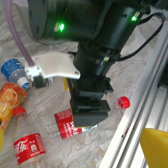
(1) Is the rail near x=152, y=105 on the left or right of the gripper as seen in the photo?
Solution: right
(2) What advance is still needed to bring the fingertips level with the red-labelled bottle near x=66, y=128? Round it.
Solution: 16 centimeters
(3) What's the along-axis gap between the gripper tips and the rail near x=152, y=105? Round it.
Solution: 26 centimeters
